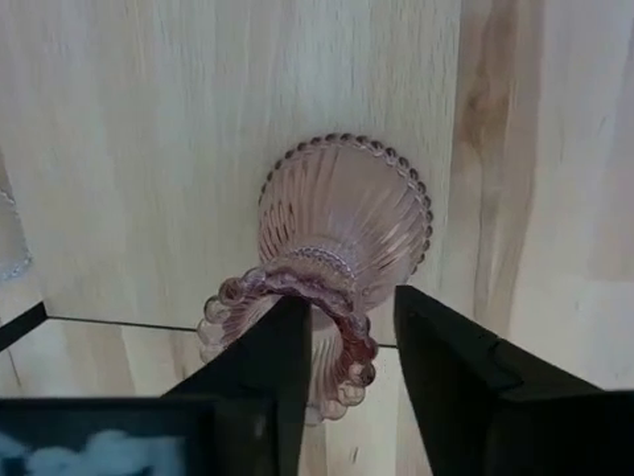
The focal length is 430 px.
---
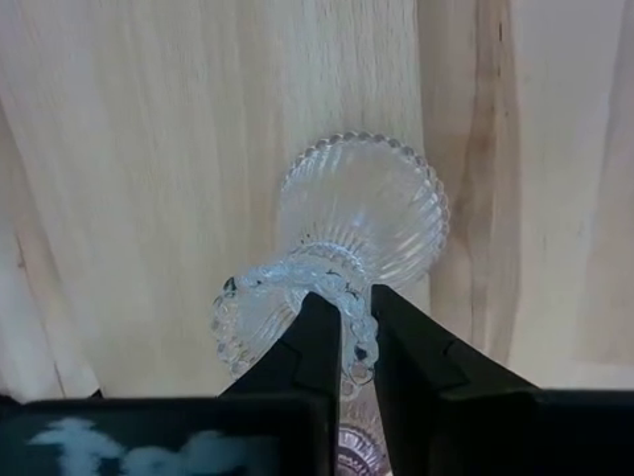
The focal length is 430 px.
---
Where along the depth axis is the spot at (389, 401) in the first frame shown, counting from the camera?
Approximately 25.3 cm.

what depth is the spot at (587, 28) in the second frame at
Approximately 17.3 cm.

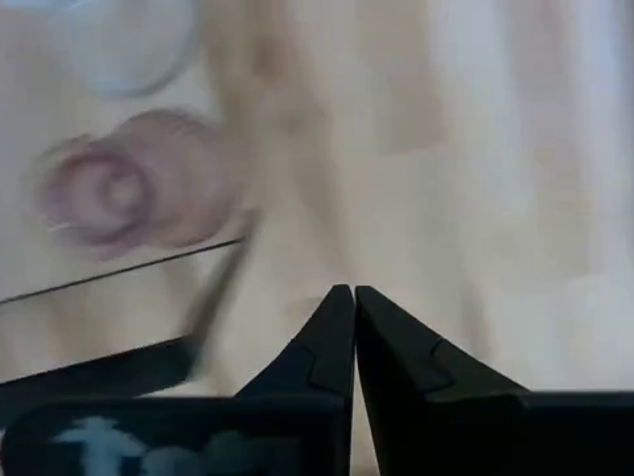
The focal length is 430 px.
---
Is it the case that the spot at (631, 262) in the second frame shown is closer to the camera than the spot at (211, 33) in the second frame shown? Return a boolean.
False

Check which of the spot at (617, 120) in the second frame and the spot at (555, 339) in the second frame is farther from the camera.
The spot at (555, 339) in the second frame.

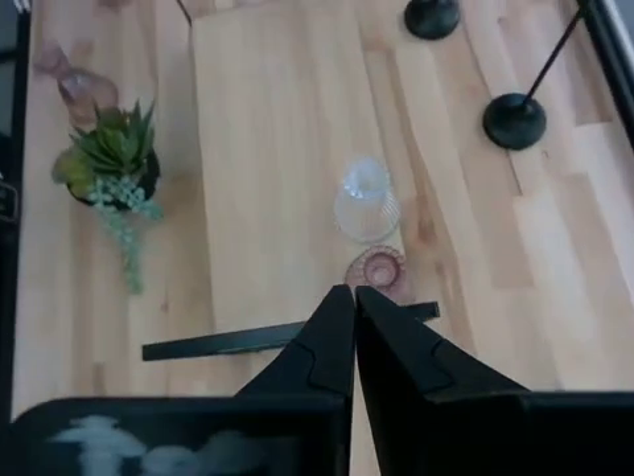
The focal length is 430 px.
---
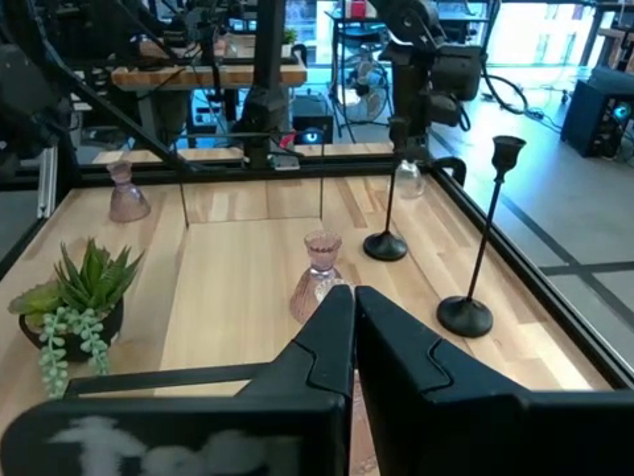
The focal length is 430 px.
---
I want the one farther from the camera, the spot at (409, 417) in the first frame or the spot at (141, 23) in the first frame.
The spot at (409, 417) in the first frame.

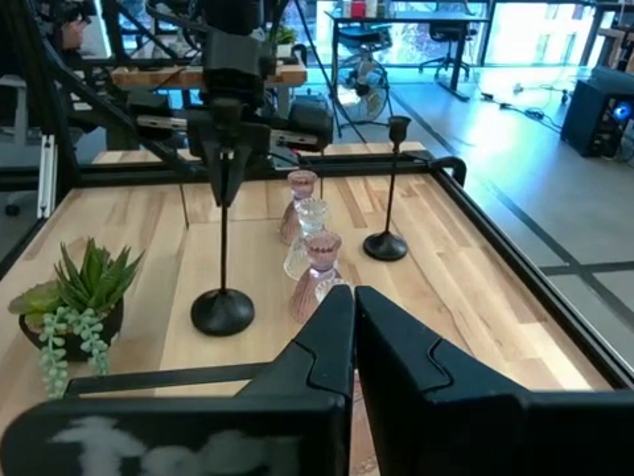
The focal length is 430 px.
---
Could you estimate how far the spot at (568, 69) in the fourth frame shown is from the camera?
Approximately 50.0 cm.

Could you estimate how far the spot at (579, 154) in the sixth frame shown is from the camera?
Approximately 330.5 cm.

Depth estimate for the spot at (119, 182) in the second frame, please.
Approximately 20.8 cm.

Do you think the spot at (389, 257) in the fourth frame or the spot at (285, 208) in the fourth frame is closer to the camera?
The spot at (389, 257) in the fourth frame.

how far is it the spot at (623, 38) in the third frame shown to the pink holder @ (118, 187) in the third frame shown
Approximately 31.8 cm.

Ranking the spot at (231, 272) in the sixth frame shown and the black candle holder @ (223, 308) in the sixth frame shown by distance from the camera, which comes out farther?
The spot at (231, 272) in the sixth frame shown.

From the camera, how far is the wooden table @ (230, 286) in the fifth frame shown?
Approximately 52.3 cm.

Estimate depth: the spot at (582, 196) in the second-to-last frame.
Approximately 272.3 cm.

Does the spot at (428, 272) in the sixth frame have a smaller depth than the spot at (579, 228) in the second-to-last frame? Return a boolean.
True

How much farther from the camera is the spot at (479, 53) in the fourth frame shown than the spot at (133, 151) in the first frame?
33.6 cm.

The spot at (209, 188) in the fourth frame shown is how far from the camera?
Approximately 46.8 cm.

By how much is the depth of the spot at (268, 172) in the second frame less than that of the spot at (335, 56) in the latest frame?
339.3 cm.

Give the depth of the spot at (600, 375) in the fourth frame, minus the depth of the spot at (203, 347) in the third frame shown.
12.7 cm.

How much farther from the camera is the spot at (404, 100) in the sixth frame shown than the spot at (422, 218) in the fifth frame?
367.1 cm.

